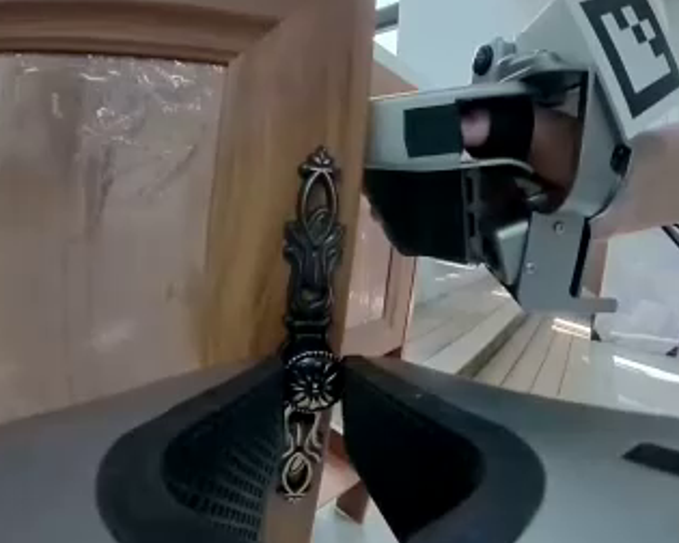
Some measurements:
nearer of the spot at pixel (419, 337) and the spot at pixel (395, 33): The spot at pixel (419, 337).
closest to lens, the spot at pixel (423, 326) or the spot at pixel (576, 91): The spot at pixel (576, 91).
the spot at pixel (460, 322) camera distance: 126 cm.
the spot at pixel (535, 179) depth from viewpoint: 15 cm.
